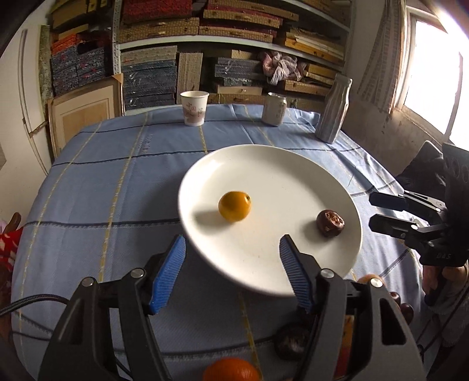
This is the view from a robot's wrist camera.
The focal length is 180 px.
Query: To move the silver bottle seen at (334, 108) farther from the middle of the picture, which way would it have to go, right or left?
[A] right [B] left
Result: [A]
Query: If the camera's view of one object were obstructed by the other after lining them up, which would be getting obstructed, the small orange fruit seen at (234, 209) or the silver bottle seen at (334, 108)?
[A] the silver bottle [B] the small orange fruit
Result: [A]
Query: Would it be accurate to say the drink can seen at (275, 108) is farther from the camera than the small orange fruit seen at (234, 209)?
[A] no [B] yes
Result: [B]
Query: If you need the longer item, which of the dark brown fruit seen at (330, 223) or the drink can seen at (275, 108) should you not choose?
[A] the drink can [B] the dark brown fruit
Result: [B]
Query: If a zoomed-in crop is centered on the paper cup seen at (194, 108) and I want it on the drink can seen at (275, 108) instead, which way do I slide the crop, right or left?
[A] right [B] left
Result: [A]
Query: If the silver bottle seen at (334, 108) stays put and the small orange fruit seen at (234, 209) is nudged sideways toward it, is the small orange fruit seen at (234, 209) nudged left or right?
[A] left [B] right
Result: [B]
